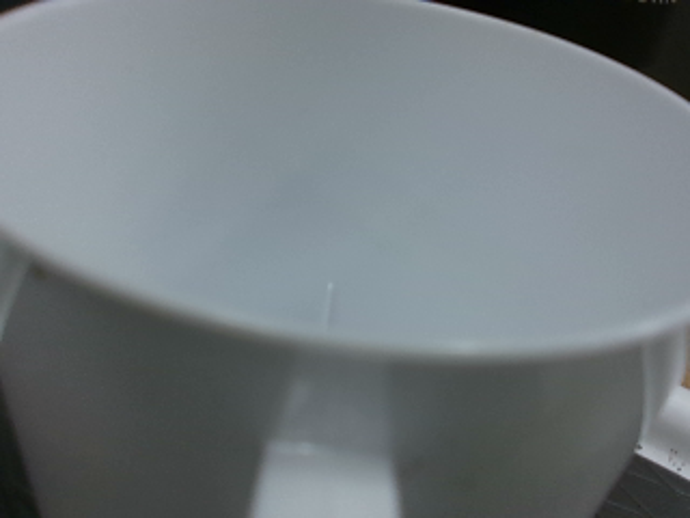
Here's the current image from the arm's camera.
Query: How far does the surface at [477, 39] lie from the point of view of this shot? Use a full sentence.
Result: The distance from the camera to the surface at [477, 39] is 9.0 centimetres.
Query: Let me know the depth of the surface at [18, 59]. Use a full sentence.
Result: The surface at [18, 59] has a depth from the camera of 6.6 centimetres.
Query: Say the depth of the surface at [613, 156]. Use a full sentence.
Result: The surface at [613, 156] lies at roughly 8.5 centimetres from the camera.
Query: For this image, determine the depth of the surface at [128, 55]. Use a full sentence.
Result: The surface at [128, 55] lies at roughly 7.9 centimetres from the camera.
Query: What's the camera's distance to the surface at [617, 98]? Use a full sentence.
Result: The z-distance from the camera to the surface at [617, 98] is 8.4 centimetres.
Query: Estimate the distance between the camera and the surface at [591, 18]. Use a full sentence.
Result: The distance from the camera to the surface at [591, 18] is 32.3 centimetres.
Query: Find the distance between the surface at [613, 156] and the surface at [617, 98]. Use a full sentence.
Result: The distance of the surface at [613, 156] from the surface at [617, 98] is about 0.7 centimetres.
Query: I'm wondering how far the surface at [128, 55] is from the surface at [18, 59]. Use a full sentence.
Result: The surface at [128, 55] lies at a distance from the surface at [18, 59] of about 1.5 centimetres.
